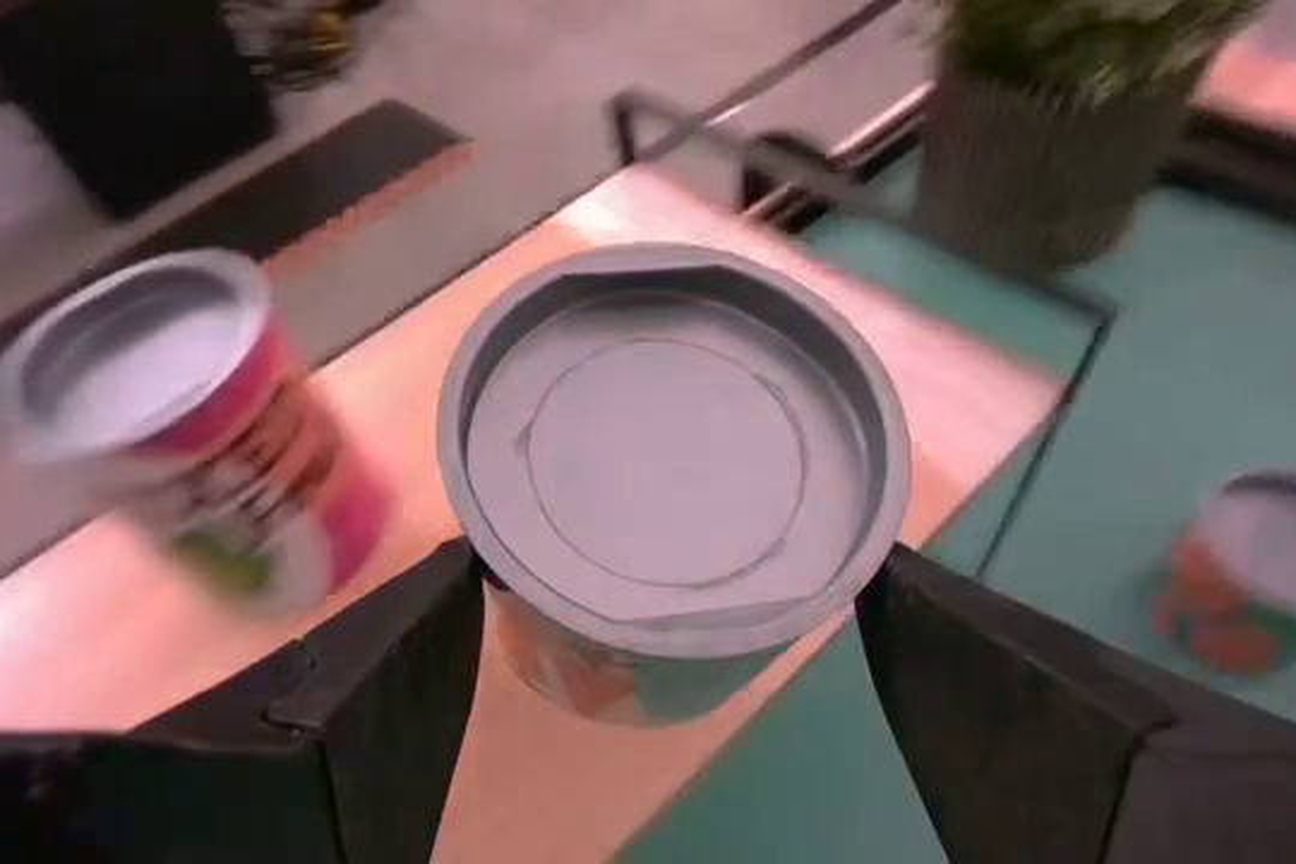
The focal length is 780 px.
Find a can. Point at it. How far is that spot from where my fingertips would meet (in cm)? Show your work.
Where the fingertips would meet: pixel (674, 575), depth ≈ 11.0 cm
Can: pixel (145, 387), depth ≈ 18.0 cm
Forward = object depth − fingertip depth = 18.0 − 11.0 = 7.0 cm
Right of the fingertips ≈ -11.6 cm
Down from the fingertips ≈ -3.1 cm
Total distance = √(forward² + right² + down²) = √(7.0² + (-11.6)² + (-3.1)²) = 13.9 cm
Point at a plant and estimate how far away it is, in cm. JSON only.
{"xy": [1088, 51], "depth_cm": 35.0}
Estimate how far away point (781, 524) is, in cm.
10.5
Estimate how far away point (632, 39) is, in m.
2.412
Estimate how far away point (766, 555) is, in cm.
10.3
